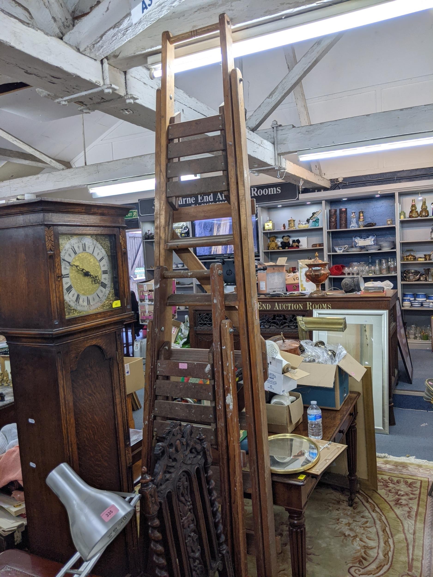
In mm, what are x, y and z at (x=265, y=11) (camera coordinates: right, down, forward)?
(245, -1375, 2119)

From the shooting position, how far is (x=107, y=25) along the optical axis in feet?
7.47

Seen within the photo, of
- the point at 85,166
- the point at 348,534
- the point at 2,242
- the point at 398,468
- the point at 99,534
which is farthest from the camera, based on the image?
the point at 85,166

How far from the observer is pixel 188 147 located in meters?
1.78

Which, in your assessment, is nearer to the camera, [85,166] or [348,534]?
[348,534]

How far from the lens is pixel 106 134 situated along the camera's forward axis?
8.58 metres

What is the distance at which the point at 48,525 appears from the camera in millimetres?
1536

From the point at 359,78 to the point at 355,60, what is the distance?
0.88ft

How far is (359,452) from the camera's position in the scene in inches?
115

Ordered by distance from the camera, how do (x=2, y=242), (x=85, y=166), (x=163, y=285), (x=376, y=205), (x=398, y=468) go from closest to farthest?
(x=2, y=242) → (x=163, y=285) → (x=398, y=468) → (x=85, y=166) → (x=376, y=205)

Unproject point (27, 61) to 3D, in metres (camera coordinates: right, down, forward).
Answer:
(-0.94, -1.13, 2.13)

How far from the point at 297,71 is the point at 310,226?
344 centimetres

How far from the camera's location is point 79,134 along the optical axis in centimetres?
807

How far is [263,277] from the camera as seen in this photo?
4.73 m

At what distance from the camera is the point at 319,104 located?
688cm

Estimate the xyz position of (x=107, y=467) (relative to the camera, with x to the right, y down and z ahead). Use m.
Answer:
(-0.43, 0.71, 1.70)

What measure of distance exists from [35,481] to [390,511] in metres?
2.21

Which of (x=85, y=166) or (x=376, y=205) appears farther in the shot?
(x=376, y=205)

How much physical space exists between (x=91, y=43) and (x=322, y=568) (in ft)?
10.0

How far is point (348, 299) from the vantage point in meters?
4.06

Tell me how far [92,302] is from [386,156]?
6783mm

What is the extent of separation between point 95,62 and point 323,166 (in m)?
5.81

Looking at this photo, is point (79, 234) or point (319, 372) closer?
point (79, 234)
